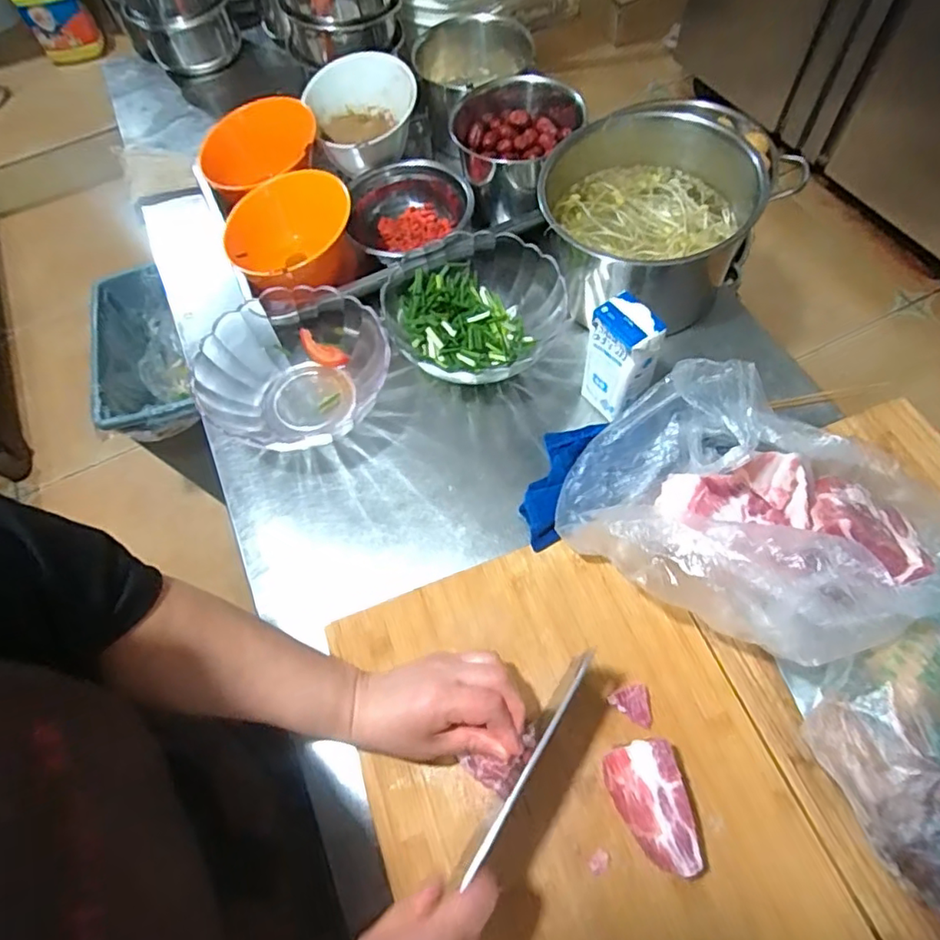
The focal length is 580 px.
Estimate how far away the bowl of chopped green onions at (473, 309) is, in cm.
65.1
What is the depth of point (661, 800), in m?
0.394
